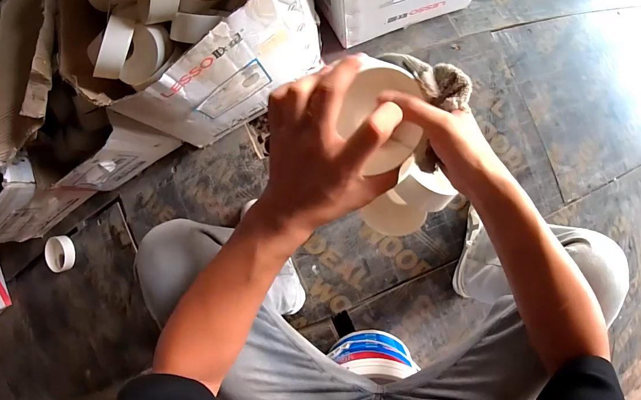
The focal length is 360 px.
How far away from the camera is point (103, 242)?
0.875 meters

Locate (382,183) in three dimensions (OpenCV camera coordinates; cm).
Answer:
(6.0, -1.6, 33.8)

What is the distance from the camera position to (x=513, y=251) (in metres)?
0.299

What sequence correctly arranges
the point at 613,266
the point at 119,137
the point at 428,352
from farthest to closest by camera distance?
the point at 428,352
the point at 119,137
the point at 613,266

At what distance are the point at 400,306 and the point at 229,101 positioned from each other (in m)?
0.592

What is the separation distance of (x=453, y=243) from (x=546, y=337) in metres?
0.511

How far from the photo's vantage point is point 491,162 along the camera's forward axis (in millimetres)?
292

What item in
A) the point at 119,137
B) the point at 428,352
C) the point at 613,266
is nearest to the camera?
the point at 613,266

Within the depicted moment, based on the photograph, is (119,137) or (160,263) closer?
(160,263)

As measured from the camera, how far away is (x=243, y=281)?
31.2cm

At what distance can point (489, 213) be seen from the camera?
310 millimetres

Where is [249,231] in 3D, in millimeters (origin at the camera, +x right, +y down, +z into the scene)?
(-66, 28, 321)

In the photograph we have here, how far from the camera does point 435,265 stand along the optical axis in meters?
0.786

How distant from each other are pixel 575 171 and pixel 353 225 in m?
0.605

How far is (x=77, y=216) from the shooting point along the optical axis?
0.886 meters

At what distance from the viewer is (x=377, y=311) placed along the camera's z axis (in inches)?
31.47

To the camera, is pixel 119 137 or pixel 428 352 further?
pixel 428 352

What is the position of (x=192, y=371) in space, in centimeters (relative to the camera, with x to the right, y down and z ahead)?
(-13.0, 16.5, 30.6)

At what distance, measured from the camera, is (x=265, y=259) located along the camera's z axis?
1.038ft

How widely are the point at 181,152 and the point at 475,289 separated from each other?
75.1 cm

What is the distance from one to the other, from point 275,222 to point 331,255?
1.693ft

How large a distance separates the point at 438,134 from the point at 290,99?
12.4cm
